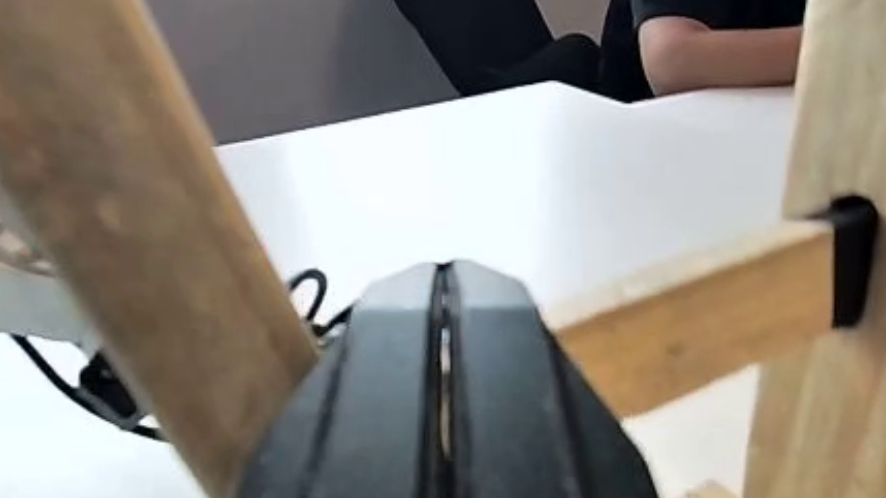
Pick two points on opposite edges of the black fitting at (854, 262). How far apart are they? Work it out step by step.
Real size ≈ 2.4 cm
Edges: (842, 199), (864, 311)
Apparent size = √((864 - 842)² + (311 - 199)²) = 114 px
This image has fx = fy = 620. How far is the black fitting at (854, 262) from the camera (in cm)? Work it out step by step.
Distance = focal length · real size / apparent size = 620 · 2.4 / 114 = 13.1 cm
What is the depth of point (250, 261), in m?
0.089
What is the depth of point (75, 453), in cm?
28.5
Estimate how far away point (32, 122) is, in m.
0.076
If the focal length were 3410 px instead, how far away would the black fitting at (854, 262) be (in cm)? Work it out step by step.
Distance = focal length · real size / apparent size = 3410 · 2.4 / 114 = 71.8 cm
